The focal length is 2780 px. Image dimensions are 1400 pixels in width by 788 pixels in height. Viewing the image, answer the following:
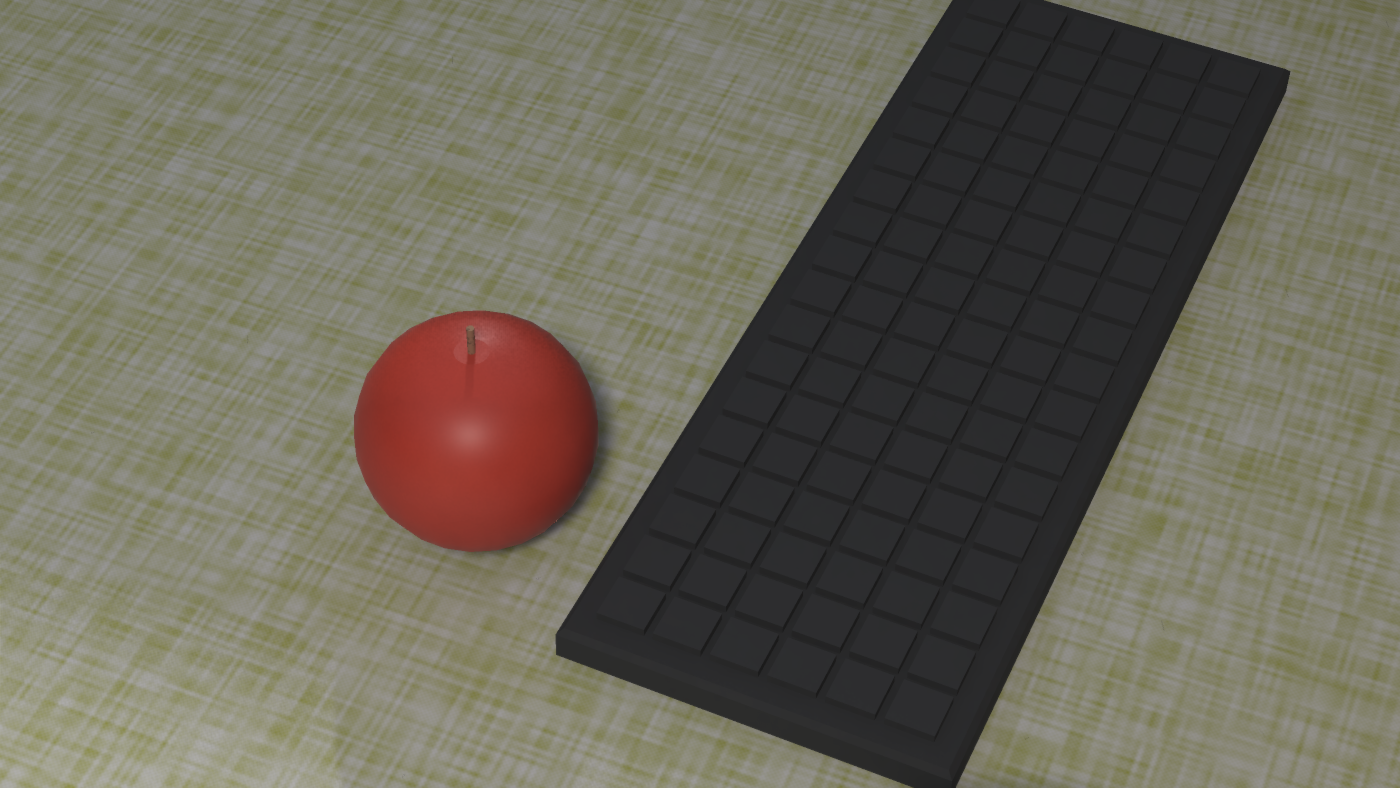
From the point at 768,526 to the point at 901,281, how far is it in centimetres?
11.9

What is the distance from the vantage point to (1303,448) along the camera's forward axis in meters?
0.928

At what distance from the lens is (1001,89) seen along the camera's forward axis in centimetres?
102.7

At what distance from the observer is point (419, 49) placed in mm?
1064

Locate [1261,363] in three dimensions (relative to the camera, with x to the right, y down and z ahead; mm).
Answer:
(193, -10, 955)

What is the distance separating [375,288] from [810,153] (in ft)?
0.561

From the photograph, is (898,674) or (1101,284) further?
(1101,284)

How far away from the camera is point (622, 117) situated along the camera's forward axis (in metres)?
1.039

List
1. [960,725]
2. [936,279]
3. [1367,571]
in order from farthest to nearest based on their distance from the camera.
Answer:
[936,279]
[1367,571]
[960,725]

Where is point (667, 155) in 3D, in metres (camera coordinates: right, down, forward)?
(-0.012, -0.088, 1.024)

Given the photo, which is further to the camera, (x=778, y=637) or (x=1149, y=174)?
(x=1149, y=174)

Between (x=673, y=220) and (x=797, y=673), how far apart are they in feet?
0.728

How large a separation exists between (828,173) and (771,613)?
223 millimetres

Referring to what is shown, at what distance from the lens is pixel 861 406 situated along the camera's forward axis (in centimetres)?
91.5

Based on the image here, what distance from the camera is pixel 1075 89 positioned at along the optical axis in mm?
1027

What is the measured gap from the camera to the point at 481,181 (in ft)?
3.324

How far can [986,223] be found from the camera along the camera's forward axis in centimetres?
97.7
